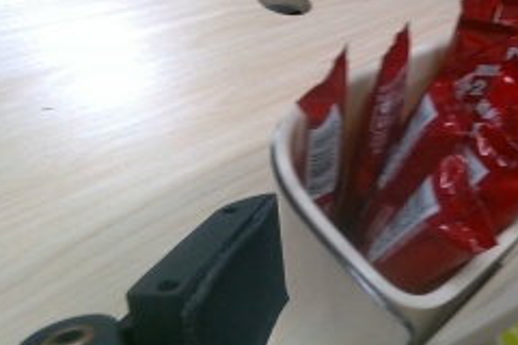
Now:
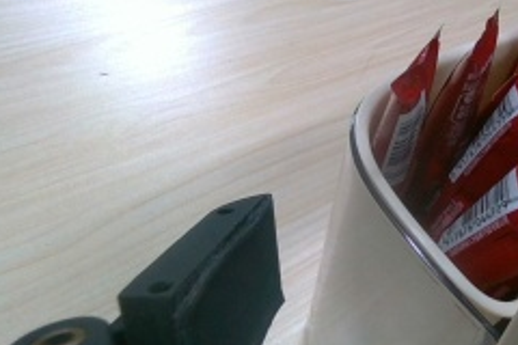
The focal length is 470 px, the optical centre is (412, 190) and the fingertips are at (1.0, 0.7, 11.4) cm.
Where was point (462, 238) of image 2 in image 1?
[389, 244]
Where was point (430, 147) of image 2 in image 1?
[357, 156]
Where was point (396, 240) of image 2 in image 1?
[323, 253]
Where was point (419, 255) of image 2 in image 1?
[346, 266]
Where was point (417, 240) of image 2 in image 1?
[341, 251]
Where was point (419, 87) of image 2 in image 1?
[328, 102]
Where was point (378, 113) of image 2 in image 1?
[295, 129]
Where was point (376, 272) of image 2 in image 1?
[312, 283]
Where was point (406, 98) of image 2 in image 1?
[315, 113]
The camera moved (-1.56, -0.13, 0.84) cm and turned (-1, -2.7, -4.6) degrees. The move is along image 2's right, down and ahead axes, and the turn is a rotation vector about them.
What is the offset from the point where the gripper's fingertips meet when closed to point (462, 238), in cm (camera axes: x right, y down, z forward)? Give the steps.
Match in image 1: (389, 244)
Lens distortion: small
Without the rotation = (389, 244) rotated by (1, 2.7, 4.6) degrees = (407, 235)
Shift in x = 407 − 462 = -55 px
Pixels from centre = 407 − 412 = -5 px
Depth = (focal length × move right − pixels from centre × move ahead) ÷ shift = (470 × (-1.56) − (-5) × 0.84) ÷ (-55) = (-733.2 − (-4.2)) ÷ (-55) = -729 ÷ (-55) = 13.3 cm
Right of the camera = (x − centre x) × depth ÷ focal length = (462 − 412) × 13.3 ÷ 470 = 1.4 cm
Down from the camera = (y − centre y) × depth ÷ focal length = (238 − 190) × 13.3 ÷ 470 = 1.4 cm
From the fingertips = (right, down, depth) − fingertips = (1.4, 1.4, 13.3) − (1.0, 0.7, 11.4) = (0.4, 0.7, 1.9) cm
Between the fingers? no
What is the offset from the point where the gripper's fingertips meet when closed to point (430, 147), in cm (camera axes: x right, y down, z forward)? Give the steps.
Match in image 1: (357, 156)
Lens distortion: small
Without the rotation = (357, 156) rotated by (1, 2.7, 4.6) degrees = (382, 145)
Shift in x = 382 − 430 = -48 px
Pixels from centre = 382 − 412 = -30 px
Depth = (focal length × move right − pixels from centre × move ahead) ÷ shift = (470 × (-1.56) − (-30) × 0.84) ÷ (-48) = (-733.2 − (-25.2)) ÷ (-48) = -708 ÷ (-48) = 14.8 cm
Right of the camera = (x − centre x) × depth ÷ focal length = (430 − 412) × 14.8 ÷ 470 = 0.6 cm
Down from the camera = (y − centre y) × depth ÷ focal length = (147 − 190) × 14.8 ÷ 470 = -1.4 cm
From the fingertips = (right, down, depth) − fingertips = (0.6, -1.4, 14.8) − (1.0, 0.7, 11.4) = (-0.4, -2.1, 3.4) cm
Between the fingers? no
